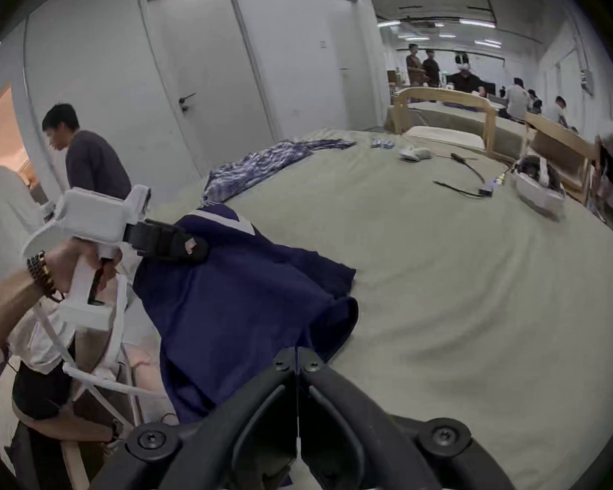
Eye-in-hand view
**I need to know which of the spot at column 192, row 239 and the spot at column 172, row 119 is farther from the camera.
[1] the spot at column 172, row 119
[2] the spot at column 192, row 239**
1

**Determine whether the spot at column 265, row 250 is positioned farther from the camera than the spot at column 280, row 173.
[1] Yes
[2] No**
2

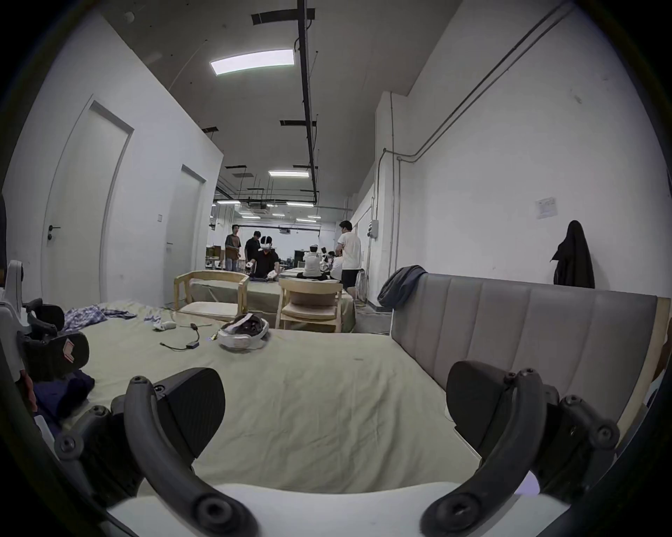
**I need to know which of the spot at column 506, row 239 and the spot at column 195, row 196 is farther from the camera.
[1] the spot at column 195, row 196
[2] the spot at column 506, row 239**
1

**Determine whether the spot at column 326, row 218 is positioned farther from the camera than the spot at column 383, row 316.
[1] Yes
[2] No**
1

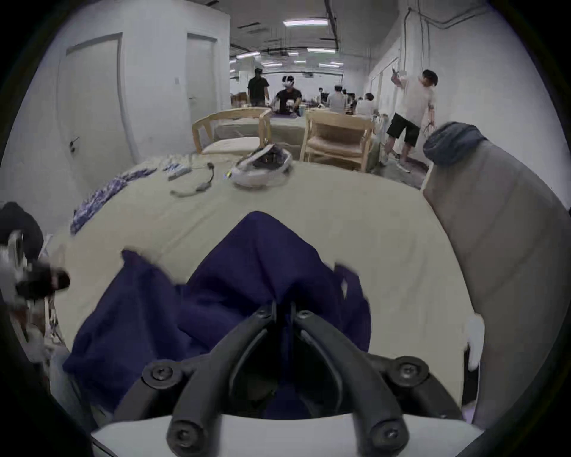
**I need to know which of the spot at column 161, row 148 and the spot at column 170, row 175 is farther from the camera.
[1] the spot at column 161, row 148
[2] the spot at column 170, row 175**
1

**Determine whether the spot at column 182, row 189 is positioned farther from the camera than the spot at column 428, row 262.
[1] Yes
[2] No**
1

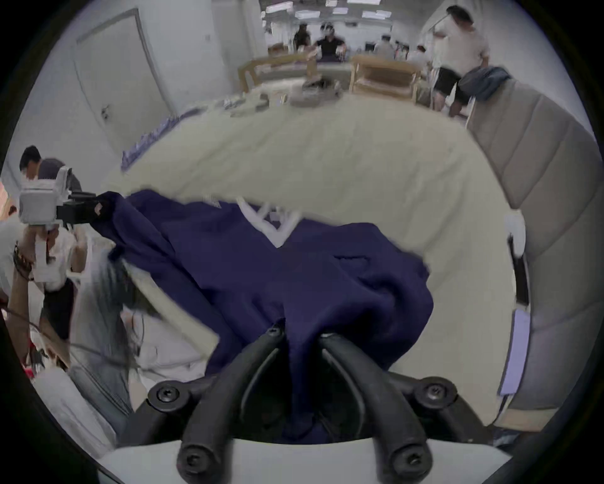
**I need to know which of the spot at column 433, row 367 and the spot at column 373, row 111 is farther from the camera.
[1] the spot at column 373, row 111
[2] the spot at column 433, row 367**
1

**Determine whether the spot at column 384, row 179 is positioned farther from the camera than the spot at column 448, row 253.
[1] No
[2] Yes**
2

